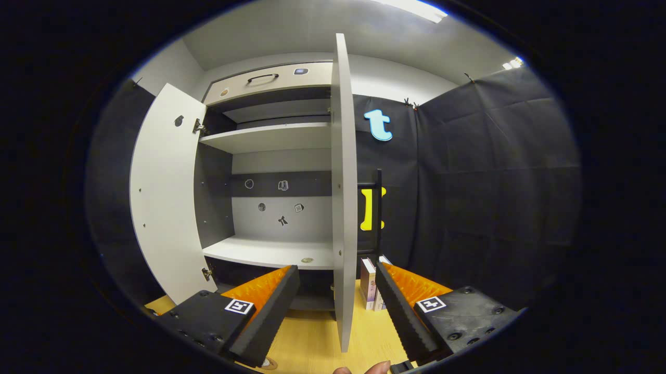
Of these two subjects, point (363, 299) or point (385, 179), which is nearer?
point (363, 299)

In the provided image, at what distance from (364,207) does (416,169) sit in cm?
49.0

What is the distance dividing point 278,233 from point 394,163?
2.836 ft

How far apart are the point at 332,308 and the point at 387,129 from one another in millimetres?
1203

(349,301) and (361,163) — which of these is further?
(361,163)

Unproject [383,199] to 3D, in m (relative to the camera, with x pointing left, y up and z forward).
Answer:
(-0.317, -0.060, 1.050)

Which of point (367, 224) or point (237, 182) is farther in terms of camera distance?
point (367, 224)

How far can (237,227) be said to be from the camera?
70.2 centimetres

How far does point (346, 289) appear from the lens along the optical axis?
6.65 inches

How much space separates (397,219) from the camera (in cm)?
105.9

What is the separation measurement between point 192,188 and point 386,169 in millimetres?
1054

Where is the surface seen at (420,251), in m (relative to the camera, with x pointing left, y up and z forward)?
(-0.605, -0.485, 0.996)

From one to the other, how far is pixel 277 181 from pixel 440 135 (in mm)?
1032

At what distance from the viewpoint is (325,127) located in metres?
0.461

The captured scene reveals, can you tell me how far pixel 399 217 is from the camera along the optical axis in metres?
1.059

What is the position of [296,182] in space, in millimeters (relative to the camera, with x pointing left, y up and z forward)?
(168, 45, 721)

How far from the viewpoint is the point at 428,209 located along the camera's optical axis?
38.26 inches

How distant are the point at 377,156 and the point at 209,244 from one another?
1076 mm

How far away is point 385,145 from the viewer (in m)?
1.060

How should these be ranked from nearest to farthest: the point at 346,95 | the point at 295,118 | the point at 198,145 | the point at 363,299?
1. the point at 346,95
2. the point at 198,145
3. the point at 363,299
4. the point at 295,118

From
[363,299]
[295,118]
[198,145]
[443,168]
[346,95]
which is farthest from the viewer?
[443,168]

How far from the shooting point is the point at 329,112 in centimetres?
65.6

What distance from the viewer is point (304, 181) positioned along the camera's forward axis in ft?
2.374
